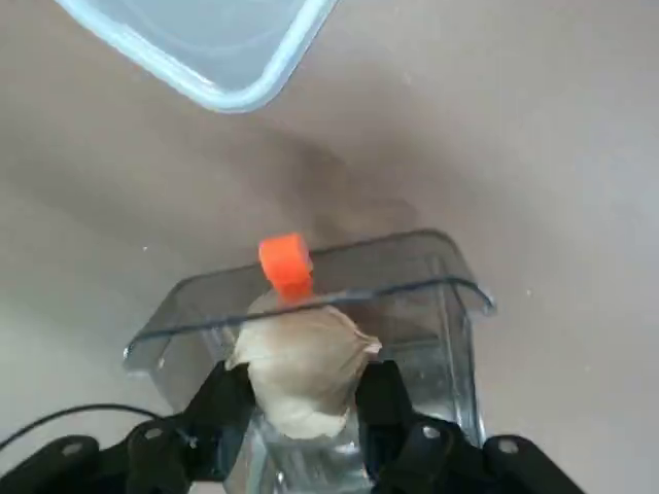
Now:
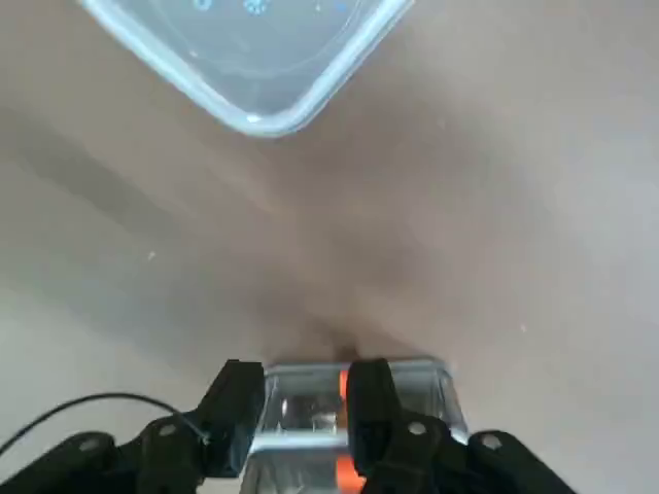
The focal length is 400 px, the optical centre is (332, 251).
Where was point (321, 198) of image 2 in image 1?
[301, 168]
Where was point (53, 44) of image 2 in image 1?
[42, 48]
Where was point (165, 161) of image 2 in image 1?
[151, 148]
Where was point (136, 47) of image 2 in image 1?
[114, 40]
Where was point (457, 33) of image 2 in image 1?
out of view
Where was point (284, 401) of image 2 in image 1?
hidden
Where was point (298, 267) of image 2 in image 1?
hidden
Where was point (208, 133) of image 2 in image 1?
[187, 115]
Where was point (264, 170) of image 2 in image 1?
[243, 146]
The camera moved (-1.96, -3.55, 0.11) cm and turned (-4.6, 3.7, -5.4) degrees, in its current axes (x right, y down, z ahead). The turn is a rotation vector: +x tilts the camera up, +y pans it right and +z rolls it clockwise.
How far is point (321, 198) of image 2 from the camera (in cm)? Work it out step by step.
Same point in image 1: (301, 168)
Lens distortion: small
With the camera's turn undone = (301, 168) rotated by (4.6, -3.7, 5.4) degrees = (284, 129)
Shift in y = 129 - 198 = -69 px
Pixels from centre = 129 - 251 = -122 px
Depth = (focal length × move down - pixels from centre × move ahead) / shift = (400 × (-3.55) - (-122) × 0.11) / (-69) = (-1420 - (-13.42)) / (-69) = -1406.58 / (-69) = 20.4 cm
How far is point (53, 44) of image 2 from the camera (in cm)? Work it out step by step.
Same point in image 1: (42, 48)
Lens distortion: small
With the camera's turn undone = (42, 48) rotated by (4.6, -3.7, 5.4) degrees = (9, -37)
Shift in y = -37 - 44 = -81 px
Pixels from centre = -37 - 251 = -288 px
Depth = (focal length × move down - pixels from centre × move ahead) / shift = (400 × (-3.55) - (-288) × 0.11) / (-81) = (-1420 - (-31.68)) / (-81) = -1388.32 / (-81) = 17.1 cm
